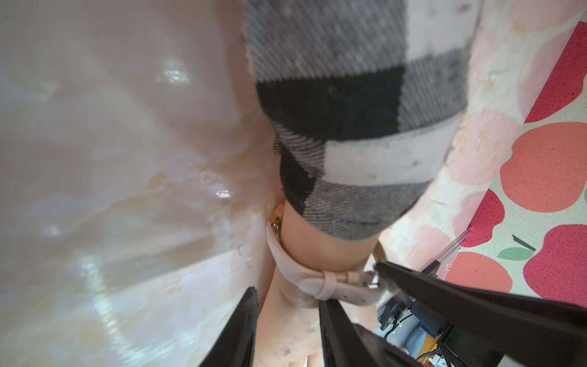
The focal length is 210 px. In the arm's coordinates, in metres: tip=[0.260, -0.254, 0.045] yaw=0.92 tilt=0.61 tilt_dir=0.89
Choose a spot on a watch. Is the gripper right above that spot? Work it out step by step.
Watch: at (302, 274)
Spot straight below the gripper: (259, 251)
Error right in the picture: about 0.002 m
Error up in the picture: about 0.018 m (measured parallel to the ground, though from here the point appears below the landing spot)
Picture right, in the arm's axes = (cos(yaw), sin(yaw)) = (cos(0.92), sin(0.92)) = (0.606, 0.796)
Picture up, in the arm's axes = (-sin(yaw), cos(yaw)) = (-0.796, 0.606)
Move = error right * picture right + error up * picture up = 0.002 * (0.606, 0.796) + 0.018 * (-0.796, 0.606) = (-0.013, 0.012) m
New position = tip + move = (0.260, -0.254) + (-0.013, 0.012) = (0.247, -0.242) m
Length of the move = sqrt((-0.013)^2 + 0.012^2) = 0.018 m
Lined up (within 0.02 m)? 0.018 < 0.02, so yes
